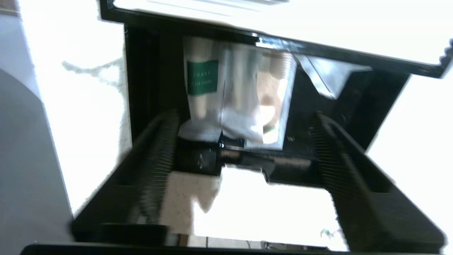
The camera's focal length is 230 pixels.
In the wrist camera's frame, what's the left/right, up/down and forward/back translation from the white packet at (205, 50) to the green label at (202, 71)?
Left 0.1 inches, then down 0.5 inches, then forward 0.3 inches

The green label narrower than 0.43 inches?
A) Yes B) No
B

